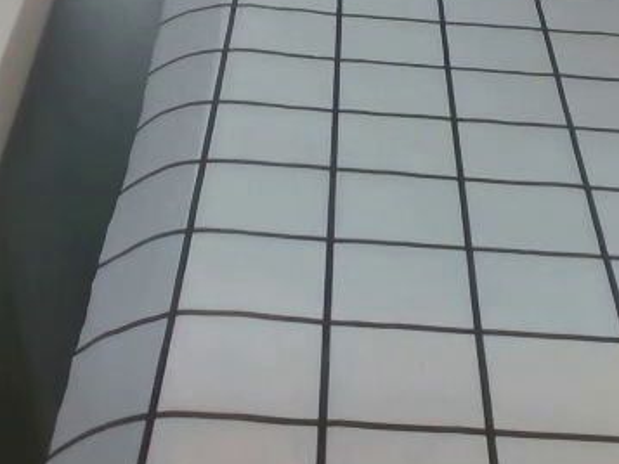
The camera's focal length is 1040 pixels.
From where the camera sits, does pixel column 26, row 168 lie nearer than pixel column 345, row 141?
No.
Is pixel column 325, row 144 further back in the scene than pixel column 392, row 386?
Yes.
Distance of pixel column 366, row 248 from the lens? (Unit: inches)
14.9
